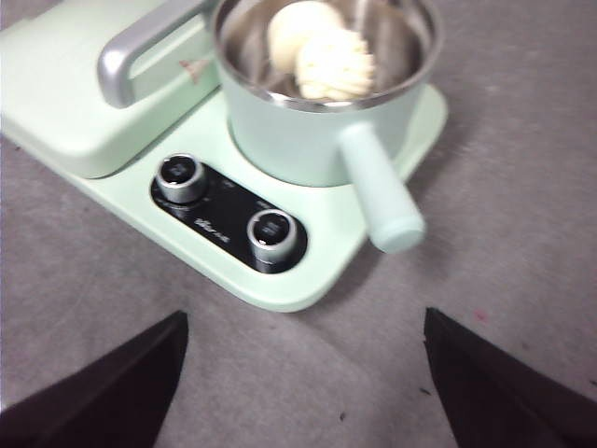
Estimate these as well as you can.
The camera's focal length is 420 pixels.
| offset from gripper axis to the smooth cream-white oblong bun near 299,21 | Left: 0.005 meters; up: 0.098 meters. |
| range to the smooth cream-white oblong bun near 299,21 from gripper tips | 0.262 meters. |
